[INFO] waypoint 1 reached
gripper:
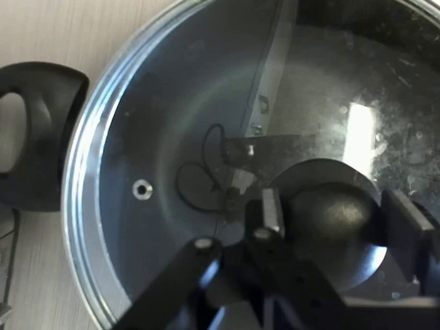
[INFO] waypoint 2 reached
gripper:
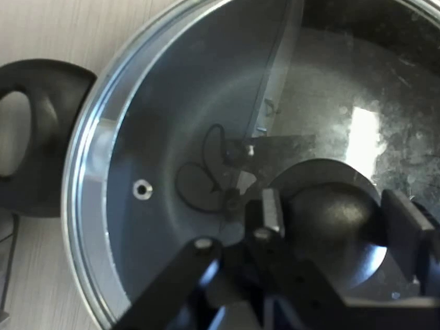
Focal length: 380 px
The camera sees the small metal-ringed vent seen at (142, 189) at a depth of 8 in.
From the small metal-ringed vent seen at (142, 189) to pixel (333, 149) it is 4 in.
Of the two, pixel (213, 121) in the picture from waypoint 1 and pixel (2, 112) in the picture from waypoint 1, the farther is pixel (2, 112) in the picture from waypoint 1.
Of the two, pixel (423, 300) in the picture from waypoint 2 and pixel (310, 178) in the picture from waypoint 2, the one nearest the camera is pixel (423, 300) in the picture from waypoint 2.
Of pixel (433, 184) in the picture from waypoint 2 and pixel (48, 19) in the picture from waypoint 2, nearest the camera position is pixel (433, 184) in the picture from waypoint 2.
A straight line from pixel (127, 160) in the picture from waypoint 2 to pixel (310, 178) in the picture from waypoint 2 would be 4 in long.
